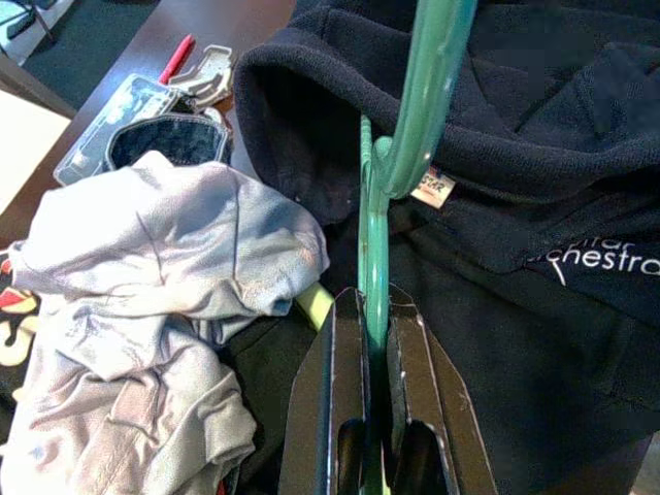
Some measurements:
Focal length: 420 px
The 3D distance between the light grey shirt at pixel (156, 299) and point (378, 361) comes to 15.6 centimeters.
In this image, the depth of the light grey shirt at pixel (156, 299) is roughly 20.5 centimeters.
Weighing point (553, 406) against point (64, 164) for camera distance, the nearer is point (553, 406).
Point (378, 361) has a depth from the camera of 8.3 centimeters.
